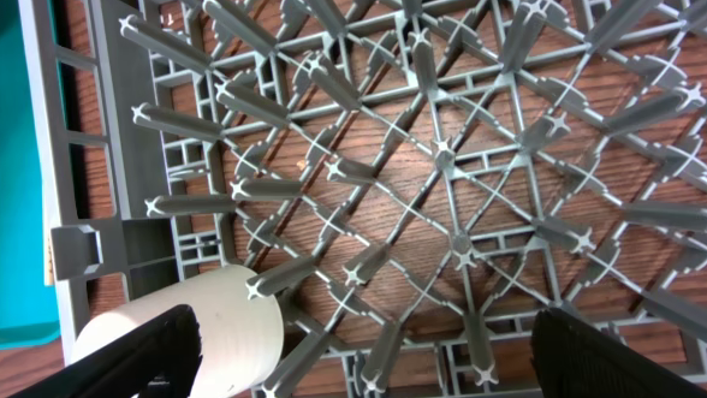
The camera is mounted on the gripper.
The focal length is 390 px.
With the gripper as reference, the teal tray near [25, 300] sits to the left.
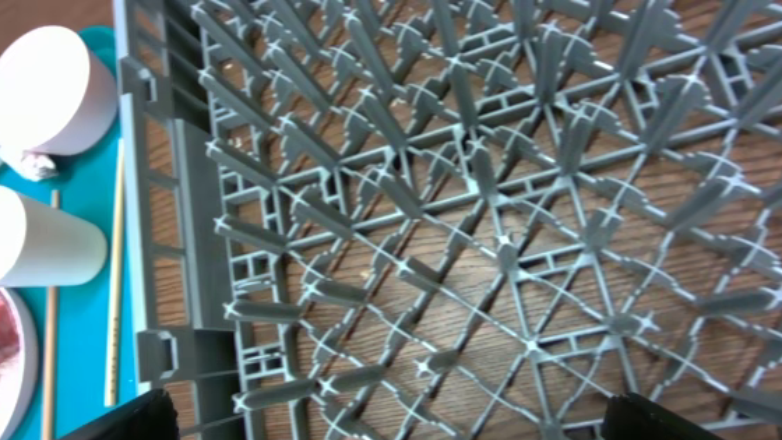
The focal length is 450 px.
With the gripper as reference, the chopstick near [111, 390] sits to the left.
